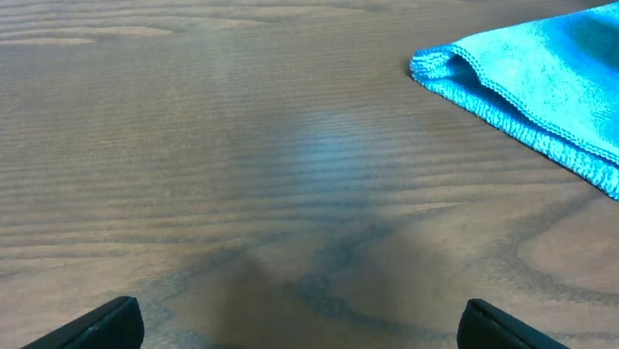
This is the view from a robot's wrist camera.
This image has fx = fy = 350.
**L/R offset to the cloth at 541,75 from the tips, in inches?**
Centering the tool tip on the cloth at 541,75 calls for a sideways translation of 6.7 in to the right.

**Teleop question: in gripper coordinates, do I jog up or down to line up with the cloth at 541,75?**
For pointing at the cloth at 541,75, the required vertical shift in the tool frame is up.

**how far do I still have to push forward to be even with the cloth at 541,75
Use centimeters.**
The approach-axis offset between the TCP and the cloth at 541,75 is 18.2 cm.

